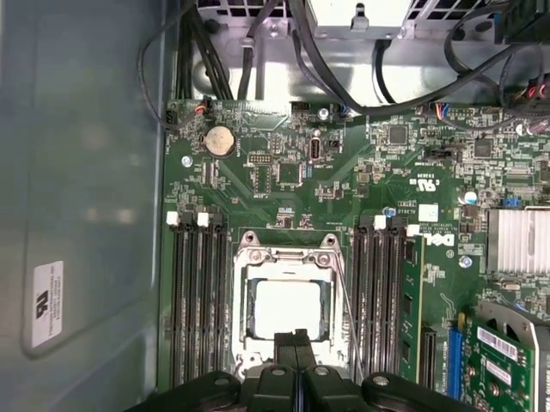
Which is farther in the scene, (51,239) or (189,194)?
(189,194)

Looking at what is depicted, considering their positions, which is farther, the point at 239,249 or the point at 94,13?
the point at 239,249

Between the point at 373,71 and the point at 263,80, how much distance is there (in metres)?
0.081

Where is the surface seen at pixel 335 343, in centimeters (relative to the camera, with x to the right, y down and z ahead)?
(4.3, 9.2, 23.3)

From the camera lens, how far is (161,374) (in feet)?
0.779

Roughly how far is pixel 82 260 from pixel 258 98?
0.164 metres

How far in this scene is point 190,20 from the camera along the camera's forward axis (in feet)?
0.798

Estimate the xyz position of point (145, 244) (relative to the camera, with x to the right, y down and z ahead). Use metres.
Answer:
(-0.083, 0.023, 0.221)

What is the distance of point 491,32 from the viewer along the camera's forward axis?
24.7cm

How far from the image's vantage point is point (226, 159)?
239mm

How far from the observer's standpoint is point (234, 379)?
4.12 inches

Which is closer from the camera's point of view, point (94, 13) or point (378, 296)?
point (94, 13)

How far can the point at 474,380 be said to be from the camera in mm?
206

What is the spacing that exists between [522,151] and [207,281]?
23.4 cm

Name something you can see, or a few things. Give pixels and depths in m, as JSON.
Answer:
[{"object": "cover", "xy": [284, 259], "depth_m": 0.231}]

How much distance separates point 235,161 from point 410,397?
0.587ft

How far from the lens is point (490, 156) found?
0.760 ft

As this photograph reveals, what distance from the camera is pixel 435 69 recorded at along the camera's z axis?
0.247m
